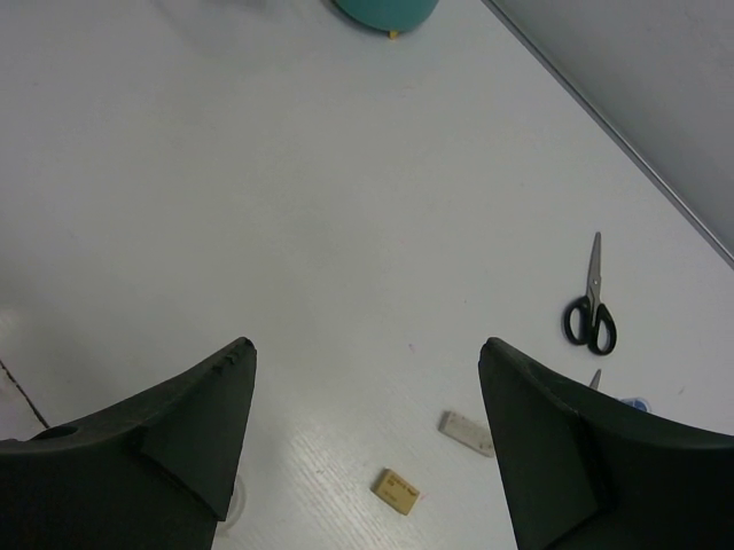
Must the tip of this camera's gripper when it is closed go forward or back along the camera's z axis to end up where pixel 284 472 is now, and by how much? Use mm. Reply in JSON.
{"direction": "forward", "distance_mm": 210}

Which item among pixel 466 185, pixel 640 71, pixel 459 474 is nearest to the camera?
pixel 459 474

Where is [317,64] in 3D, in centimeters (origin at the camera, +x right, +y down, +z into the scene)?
(-6.3, -24.3, 51.1)

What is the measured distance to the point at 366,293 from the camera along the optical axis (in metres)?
0.432

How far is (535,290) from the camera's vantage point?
1.610ft

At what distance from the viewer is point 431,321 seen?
17.38 inches

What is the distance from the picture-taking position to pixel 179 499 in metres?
0.089

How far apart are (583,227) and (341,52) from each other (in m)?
0.357

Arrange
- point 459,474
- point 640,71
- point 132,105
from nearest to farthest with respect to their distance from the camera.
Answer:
1. point 459,474
2. point 132,105
3. point 640,71

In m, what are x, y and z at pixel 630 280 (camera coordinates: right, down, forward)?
(0.309, 0.002, 0.536)

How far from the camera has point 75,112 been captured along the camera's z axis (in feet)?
1.349

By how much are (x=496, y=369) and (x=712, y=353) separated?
21.82 inches

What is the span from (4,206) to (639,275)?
654 millimetres

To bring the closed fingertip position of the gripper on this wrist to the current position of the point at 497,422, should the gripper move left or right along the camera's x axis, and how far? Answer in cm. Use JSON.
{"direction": "right", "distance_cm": 3.8}

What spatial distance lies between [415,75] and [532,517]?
543mm

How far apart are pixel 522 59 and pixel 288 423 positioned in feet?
1.852

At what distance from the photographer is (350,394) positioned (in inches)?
15.54

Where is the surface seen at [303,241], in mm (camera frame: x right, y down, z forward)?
(-66, -35, 432)

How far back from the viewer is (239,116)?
45.9 centimetres

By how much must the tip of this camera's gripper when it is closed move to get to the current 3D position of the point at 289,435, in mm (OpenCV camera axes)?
(-66, 106, 221)

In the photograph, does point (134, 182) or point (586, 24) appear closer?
point (134, 182)

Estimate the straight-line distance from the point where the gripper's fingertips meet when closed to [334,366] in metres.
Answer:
0.258

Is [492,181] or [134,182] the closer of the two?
[134,182]

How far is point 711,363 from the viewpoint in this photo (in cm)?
52.8

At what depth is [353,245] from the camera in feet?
1.463

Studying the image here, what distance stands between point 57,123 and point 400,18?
1.253 ft

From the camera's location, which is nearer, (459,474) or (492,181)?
(459,474)
